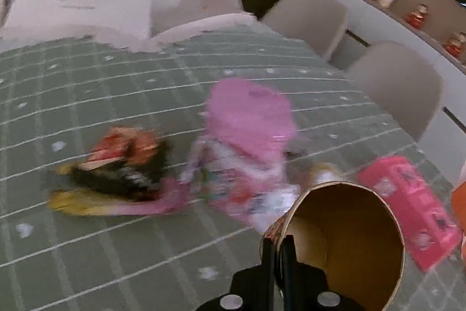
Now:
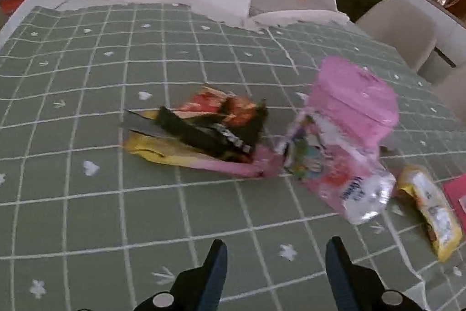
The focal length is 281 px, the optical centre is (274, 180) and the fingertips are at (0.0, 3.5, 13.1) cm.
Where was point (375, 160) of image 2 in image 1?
[275, 172]
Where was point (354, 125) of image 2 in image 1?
[248, 146]
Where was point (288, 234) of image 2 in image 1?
[207, 256]
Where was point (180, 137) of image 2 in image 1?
[94, 187]
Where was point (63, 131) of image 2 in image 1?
out of view
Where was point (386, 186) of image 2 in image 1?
[288, 197]
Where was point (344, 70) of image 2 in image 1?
[236, 92]
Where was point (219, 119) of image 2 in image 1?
[124, 163]
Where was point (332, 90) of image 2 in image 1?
[224, 117]
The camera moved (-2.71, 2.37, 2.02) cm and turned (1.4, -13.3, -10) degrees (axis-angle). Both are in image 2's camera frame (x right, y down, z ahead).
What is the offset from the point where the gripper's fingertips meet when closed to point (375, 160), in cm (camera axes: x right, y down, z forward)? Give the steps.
In image 1: (275, 172)
Lens distortion: too large to triangulate
Depth ~ 24.8 cm
Right of the camera ~ 9.3 cm
Down from the camera ~ -1.8 cm
From the fingertips = (right, down, depth) - fingertips = (9.3, -1.8, 24.8) - (0.0, 3.5, 13.1) = (9.3, -5.3, 11.7) cm
Would the fingertips close on that exact spot? no
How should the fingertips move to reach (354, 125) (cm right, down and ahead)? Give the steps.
In image 1: (248, 146)
Lens distortion: too large to triangulate
Depth ~ 23.2 cm
Right of the camera ~ 6.8 cm
Down from the camera ~ -4.7 cm
From the fingertips = (right, down, depth) - fingertips = (6.8, -4.7, 23.2) - (0.0, 3.5, 13.1) = (6.8, -8.2, 10.1) cm
Would the fingertips close on that exact spot? no
